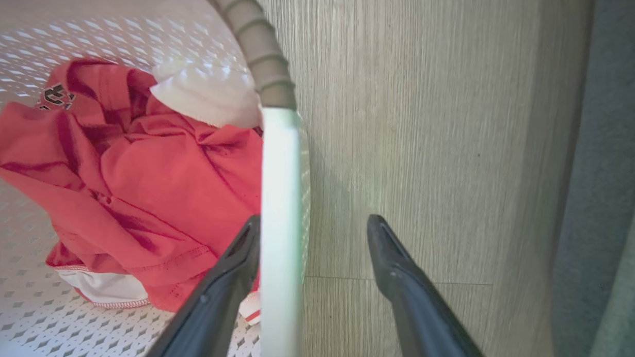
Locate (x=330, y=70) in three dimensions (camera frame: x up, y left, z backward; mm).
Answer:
(94, -11, -221)

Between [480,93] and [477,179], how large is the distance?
0.231 feet

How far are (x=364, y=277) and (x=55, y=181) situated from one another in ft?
0.855

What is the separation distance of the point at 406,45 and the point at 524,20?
0.090 metres

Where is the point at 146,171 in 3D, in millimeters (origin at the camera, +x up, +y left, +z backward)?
(5, 129, -188)

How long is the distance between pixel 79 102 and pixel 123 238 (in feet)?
0.351

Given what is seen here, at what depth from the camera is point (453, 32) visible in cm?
20.2

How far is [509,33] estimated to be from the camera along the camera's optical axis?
0.196 metres

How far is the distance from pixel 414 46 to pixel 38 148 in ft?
0.957

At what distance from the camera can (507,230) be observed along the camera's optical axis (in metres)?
0.218

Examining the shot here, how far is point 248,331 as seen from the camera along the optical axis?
206 mm

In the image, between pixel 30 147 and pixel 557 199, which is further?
pixel 557 199

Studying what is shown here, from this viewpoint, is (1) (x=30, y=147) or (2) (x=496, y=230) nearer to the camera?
(1) (x=30, y=147)

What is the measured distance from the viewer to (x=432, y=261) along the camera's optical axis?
9.11 inches

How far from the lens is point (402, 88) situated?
214 mm

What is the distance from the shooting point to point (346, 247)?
0.797ft

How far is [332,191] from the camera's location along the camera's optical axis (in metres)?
0.237

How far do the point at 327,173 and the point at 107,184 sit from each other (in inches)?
6.92

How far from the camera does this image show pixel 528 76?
19.8cm

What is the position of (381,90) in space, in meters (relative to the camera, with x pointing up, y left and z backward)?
(0.075, -0.055, -0.217)

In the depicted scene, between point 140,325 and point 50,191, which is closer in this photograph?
point 50,191
